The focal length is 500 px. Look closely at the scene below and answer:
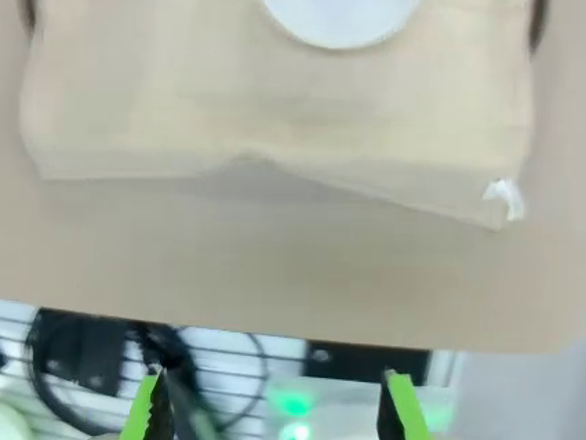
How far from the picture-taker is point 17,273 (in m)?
0.424

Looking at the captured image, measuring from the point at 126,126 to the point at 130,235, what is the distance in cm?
9.5

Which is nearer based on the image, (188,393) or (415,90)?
(415,90)

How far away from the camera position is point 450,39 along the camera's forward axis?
365 mm

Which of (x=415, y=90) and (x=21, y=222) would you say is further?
(x=21, y=222)

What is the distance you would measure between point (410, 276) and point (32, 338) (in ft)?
1.596

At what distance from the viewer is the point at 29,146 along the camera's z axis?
375 millimetres

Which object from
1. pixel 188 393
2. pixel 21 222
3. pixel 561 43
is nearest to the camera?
pixel 561 43

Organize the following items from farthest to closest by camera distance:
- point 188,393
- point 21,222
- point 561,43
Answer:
1. point 188,393
2. point 21,222
3. point 561,43

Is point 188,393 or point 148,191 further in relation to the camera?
point 188,393

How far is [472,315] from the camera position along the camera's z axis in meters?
0.416

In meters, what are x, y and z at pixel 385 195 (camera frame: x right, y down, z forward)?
(0.074, -0.020, 0.400)

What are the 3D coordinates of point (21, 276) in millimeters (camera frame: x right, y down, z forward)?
(-256, 51, 424)

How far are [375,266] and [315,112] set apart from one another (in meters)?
0.135

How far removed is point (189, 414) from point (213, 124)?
0.362 m

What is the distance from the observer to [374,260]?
1.343ft

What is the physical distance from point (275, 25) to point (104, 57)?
139 millimetres

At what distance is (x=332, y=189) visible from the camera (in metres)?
0.400

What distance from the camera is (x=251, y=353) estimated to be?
0.588 meters

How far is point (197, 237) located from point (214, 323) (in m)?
0.077

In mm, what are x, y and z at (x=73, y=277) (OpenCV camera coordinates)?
(-198, 51, 422)

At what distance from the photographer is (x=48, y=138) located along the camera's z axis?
1.219 ft

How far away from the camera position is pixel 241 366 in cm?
59.2
